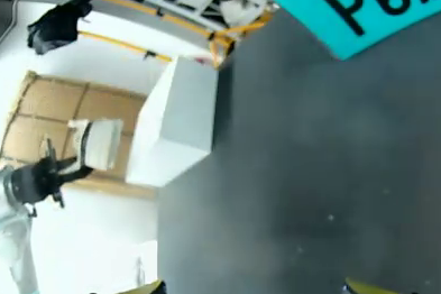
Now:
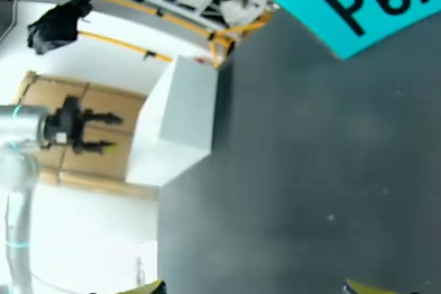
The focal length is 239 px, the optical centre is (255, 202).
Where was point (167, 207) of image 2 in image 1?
[167, 207]
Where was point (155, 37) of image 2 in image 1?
[155, 37]
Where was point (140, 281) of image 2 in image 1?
[140, 281]
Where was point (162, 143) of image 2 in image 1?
[162, 143]
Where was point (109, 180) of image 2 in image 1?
[109, 180]
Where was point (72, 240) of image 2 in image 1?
[72, 240]
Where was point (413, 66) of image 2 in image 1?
[412, 67]
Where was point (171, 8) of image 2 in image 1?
[171, 8]
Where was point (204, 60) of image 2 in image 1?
[204, 60]
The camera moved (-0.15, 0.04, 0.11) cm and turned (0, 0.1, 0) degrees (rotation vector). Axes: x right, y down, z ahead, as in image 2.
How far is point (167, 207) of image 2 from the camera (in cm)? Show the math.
In image 1: (167, 207)
Lens distortion: small
Corrected for the turn = (167, 207) rotated by (0, -0.1, 0) degrees = (167, 207)
Shift in x = 167 − 167 = 0 px, too small to triangulate
Depth by eye ≈ 76.8 cm
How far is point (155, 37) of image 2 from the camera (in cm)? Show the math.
In image 1: (155, 37)
Lens distortion: too large to triangulate
Depth by eye ≈ 170.5 cm
